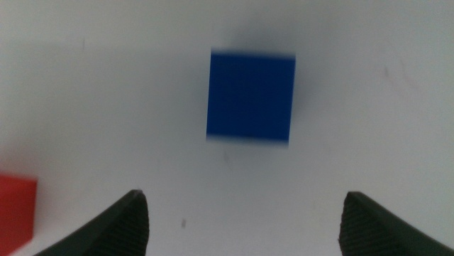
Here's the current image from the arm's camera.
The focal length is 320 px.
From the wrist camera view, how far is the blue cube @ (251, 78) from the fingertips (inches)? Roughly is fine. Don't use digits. Four inches.
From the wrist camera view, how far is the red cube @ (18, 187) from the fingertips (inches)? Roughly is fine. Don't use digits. Eight inches.
